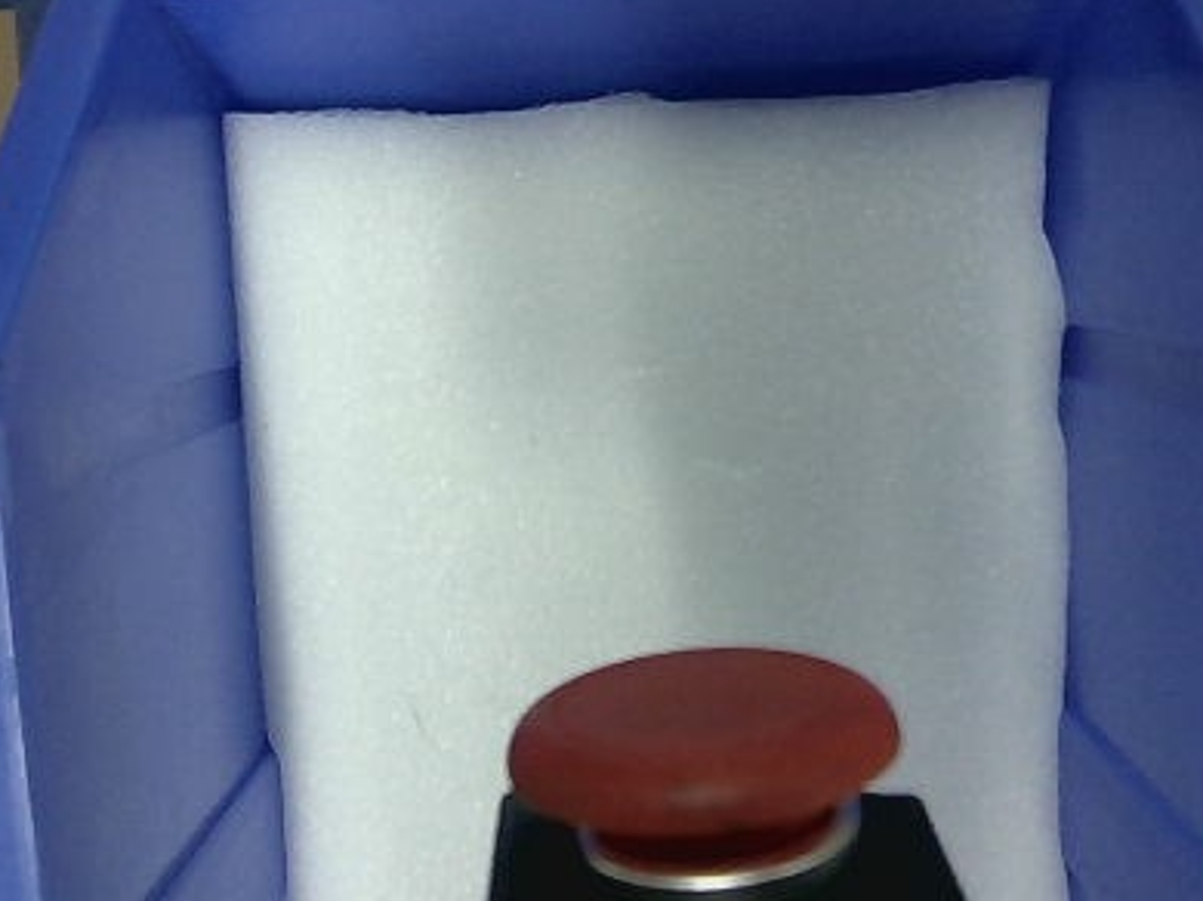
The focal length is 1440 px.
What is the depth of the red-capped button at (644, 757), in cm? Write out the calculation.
Real span: about 3.9 cm
Endpoints: (510, 757), (892, 757)
Span in the image = 892 - 510 = 382 px
Depth = focal length * real span / span in the image = 1440 * 3.9 / 382 = 14.7 cm
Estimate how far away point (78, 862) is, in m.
0.225
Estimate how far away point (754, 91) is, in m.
0.301
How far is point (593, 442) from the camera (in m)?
0.304
